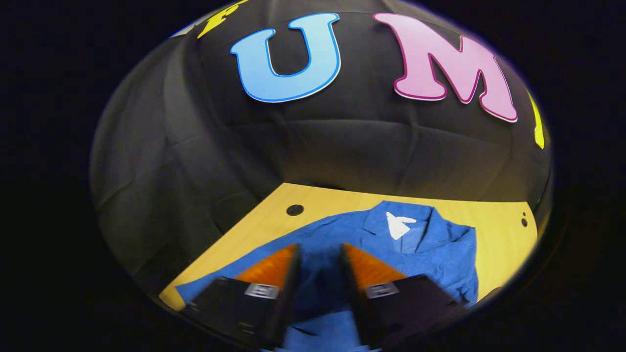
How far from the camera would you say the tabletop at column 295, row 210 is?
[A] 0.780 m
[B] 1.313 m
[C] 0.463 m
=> C
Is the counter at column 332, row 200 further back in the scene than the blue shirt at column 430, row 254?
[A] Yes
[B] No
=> A
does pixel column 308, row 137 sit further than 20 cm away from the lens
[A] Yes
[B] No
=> A
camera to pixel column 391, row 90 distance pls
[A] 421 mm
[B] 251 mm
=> B
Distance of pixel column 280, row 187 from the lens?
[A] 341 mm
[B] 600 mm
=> B
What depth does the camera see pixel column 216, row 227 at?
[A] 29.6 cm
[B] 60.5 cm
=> B
